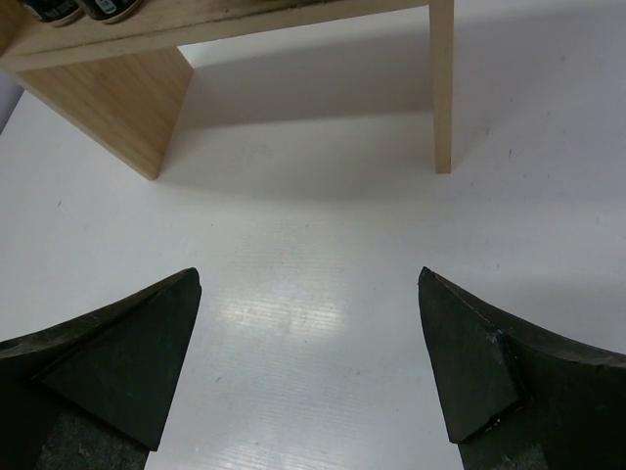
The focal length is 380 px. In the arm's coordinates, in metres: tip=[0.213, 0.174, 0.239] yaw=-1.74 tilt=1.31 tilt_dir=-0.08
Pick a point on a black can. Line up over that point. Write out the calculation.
Black can: at (105, 15)
Spot straight below the gripper: (397, 350)
Error right in the picture ≈ -0.174 m
Error up in the picture ≈ 0.229 m
Picture right, in the arm's axes = (cos(yaw), sin(yaw)) = (cos(-1.74), sin(-1.74)) = (-0.168, -0.986)
Picture up, in the arm's axes = (-sin(yaw), cos(yaw)) = (0.986, -0.168)
Move = error right × picture right + error up × picture up = -0.174 × (-0.168, -0.986) + 0.229 × (0.986, -0.168) = (0.255, 0.133) m
New position = tip + move = (0.213, 0.174) + (0.255, 0.133) = (0.468, 0.307) m
Distance to move = √(0.255² + 0.133²) = 0.288 m
Already lined up (within 0.02 m)? 0.288 ≥ 0.02, so no
